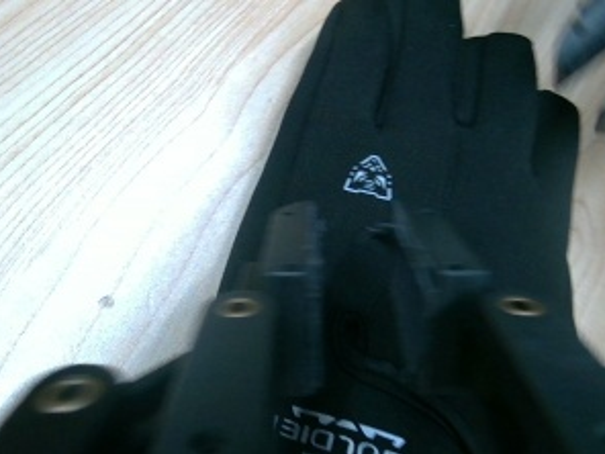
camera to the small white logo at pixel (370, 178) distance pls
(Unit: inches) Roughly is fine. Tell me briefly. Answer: About 5 inches from the camera.
